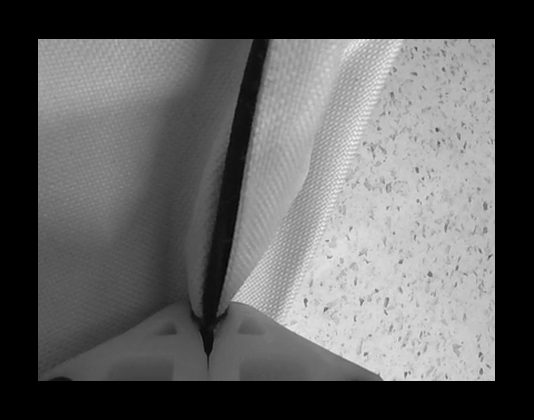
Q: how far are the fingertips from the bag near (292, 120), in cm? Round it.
5 cm
